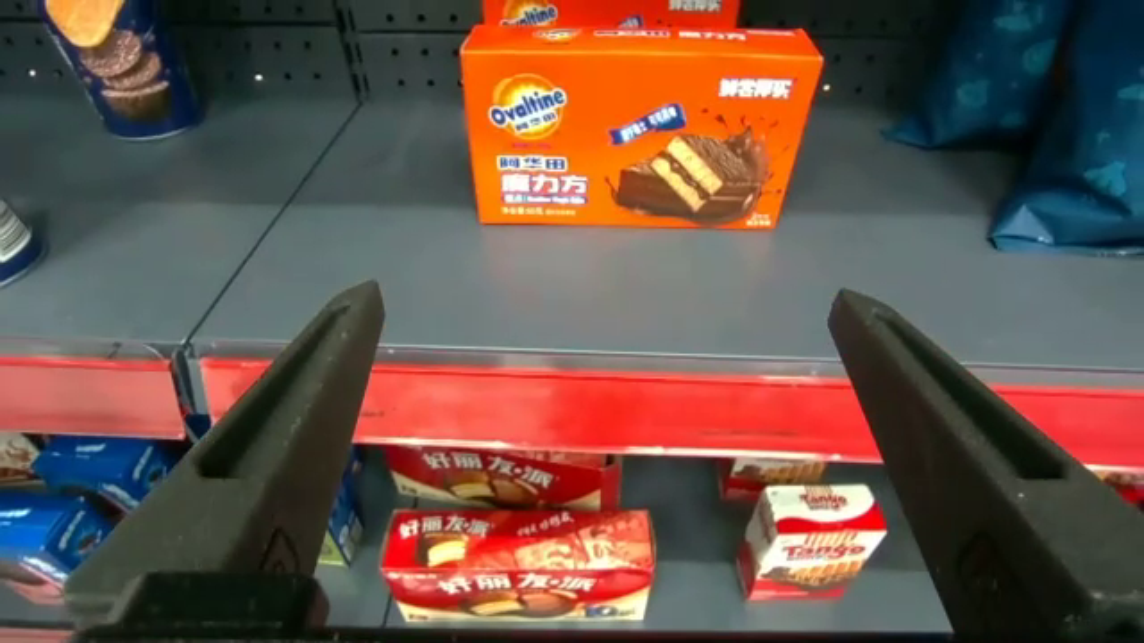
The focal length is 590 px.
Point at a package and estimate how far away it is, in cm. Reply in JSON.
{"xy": [637, 124], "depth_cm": 31.5}
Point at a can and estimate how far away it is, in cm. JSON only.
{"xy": [109, 34], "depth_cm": 38.9}
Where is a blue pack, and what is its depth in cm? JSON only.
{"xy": [1069, 211], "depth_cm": 32.4}
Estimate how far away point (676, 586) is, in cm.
59.9
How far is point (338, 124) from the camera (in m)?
0.441
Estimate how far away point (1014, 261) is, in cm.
32.9
